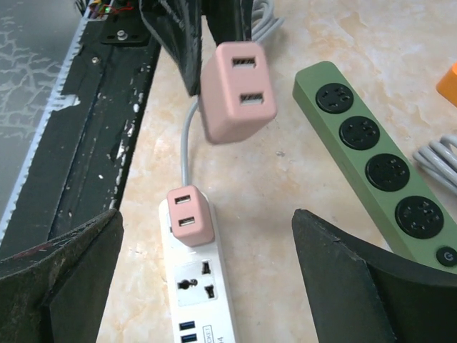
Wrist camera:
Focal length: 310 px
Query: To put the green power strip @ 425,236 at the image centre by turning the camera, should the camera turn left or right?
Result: right
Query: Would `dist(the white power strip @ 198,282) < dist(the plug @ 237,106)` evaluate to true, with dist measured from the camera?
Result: no
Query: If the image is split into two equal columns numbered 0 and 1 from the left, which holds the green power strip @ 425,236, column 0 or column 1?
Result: column 1
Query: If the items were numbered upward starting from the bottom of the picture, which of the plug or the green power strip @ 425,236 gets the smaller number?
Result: the green power strip
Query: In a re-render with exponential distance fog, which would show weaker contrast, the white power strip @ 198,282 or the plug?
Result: the white power strip
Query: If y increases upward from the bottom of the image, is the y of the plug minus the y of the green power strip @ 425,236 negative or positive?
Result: positive
